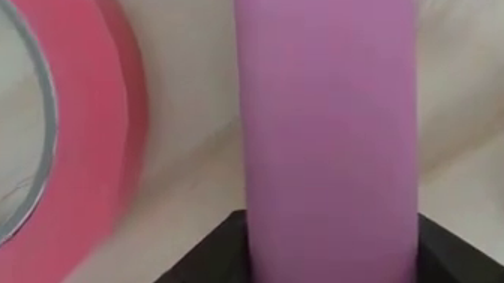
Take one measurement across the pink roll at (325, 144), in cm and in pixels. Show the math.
Actual size ≈ 2.9 cm
Edge pixels: (244, 148), (415, 141)
Size in pixels = √((415 - 244)² + (148 - 141)²) = 171 px
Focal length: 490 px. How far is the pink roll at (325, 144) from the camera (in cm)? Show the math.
Distance = focal length × actual size / size in pixels = 490 × 2.9 / 171 = 8.3 cm
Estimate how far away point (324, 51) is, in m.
0.080
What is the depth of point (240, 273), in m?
0.080
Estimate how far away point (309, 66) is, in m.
0.080
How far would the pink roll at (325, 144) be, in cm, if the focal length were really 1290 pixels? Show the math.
Distance = focal length × actual size / size in pixels = 1290 × 2.9 / 171 = 21.9 cm
